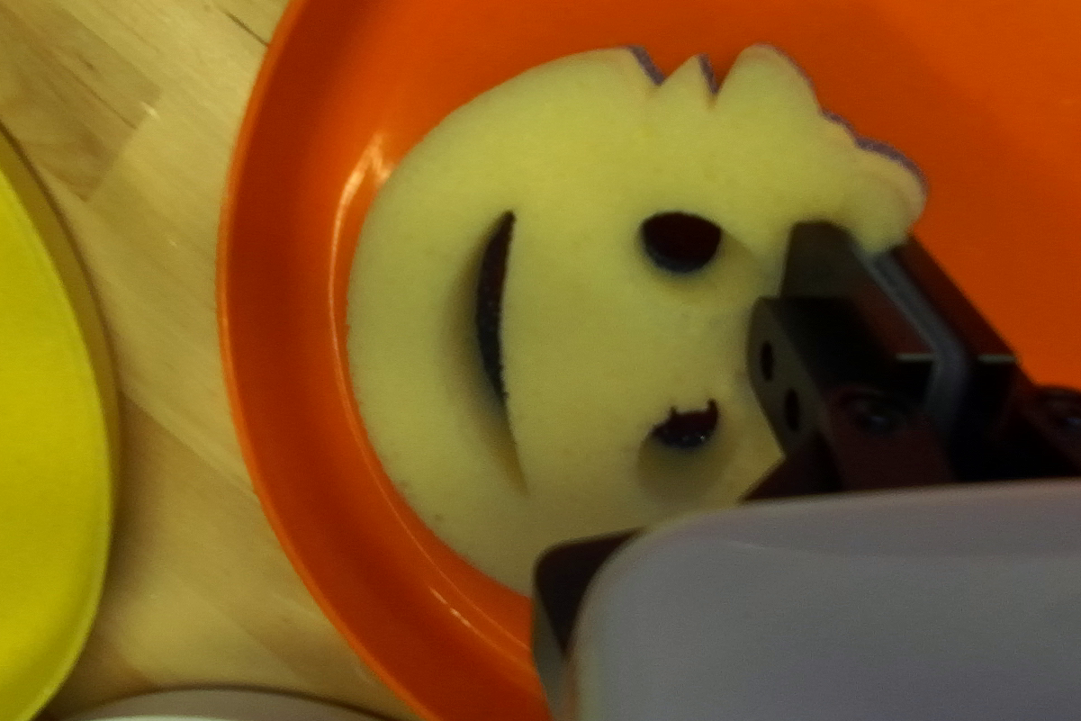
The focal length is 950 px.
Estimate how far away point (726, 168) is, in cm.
15.3
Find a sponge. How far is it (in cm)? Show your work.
Position in the image: (581, 260)
Opposite edges: (413, 508), (800, 73)
Size in pixels = sqrt((800 - 413)^2 + (508 - 73)^2) = 582 px
Real size: about 10.5 cm
Distance from the camera = focal length * real size / size in pixels = 950 * 10.5 / 582 = 17.1 cm
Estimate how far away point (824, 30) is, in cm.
18.1
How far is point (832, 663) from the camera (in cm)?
6.6
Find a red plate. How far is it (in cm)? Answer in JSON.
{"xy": [1040, 98], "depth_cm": 17.7}
